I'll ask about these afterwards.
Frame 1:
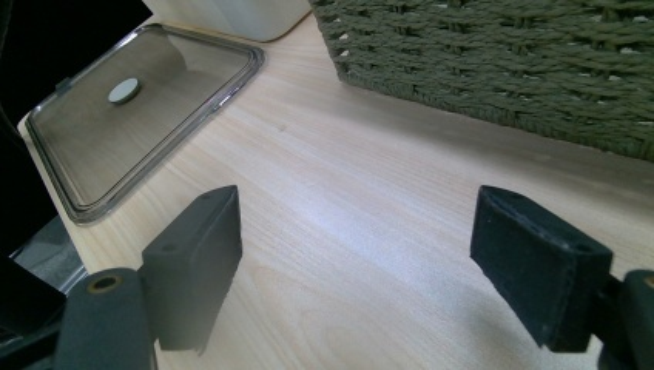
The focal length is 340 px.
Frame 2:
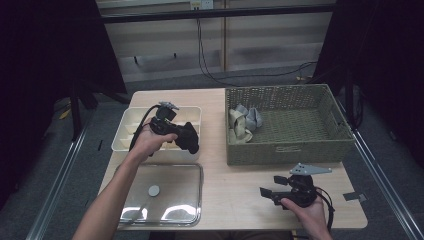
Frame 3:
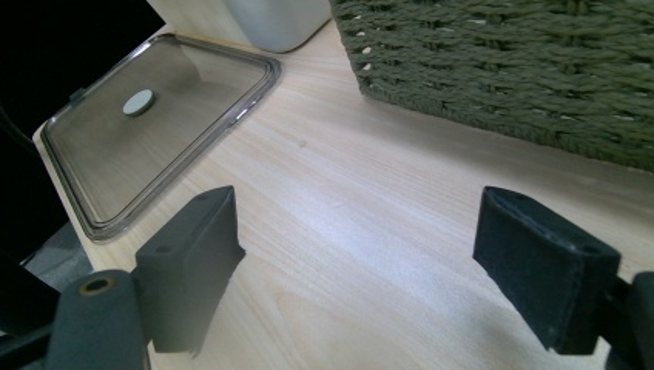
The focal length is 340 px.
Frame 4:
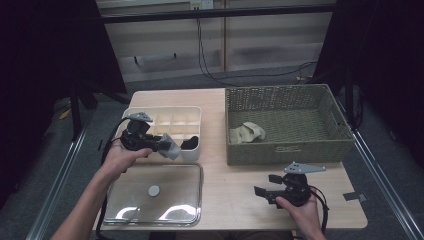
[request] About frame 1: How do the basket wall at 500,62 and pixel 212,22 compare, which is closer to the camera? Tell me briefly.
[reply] Looks like the basket wall at 500,62.
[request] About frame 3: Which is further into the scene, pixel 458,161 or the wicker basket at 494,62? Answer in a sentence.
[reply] Pixel 458,161, it's more distant.
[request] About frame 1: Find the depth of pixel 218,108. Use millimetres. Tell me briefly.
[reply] Depth: 270 millimetres.
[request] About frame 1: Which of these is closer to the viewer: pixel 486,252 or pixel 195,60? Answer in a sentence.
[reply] Pixel 486,252 is closest.
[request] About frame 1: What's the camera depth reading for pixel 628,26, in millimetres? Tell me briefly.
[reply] Looks like 104 millimetres.
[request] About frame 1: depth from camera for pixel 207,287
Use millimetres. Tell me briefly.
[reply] About 76 millimetres.
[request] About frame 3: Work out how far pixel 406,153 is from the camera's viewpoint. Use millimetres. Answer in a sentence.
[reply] It's roughly 184 millimetres from the lens.
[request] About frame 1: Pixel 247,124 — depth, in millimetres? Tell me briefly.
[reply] 245 millimetres, roughly.
